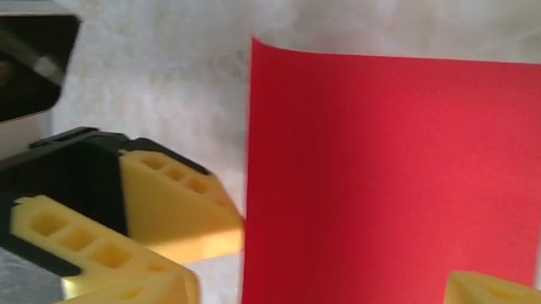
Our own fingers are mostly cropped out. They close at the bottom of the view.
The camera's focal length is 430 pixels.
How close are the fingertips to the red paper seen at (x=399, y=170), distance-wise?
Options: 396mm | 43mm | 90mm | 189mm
90mm
